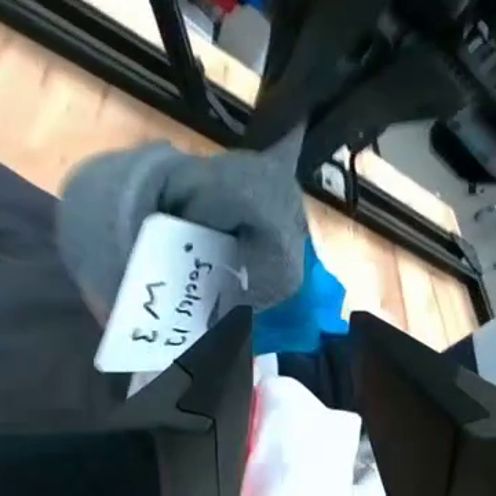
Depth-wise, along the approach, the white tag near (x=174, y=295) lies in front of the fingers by 37 mm.
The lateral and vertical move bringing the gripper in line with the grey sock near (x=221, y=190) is 24 mm to the left and 22 mm up.
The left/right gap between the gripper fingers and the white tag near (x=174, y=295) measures 39 mm to the left.
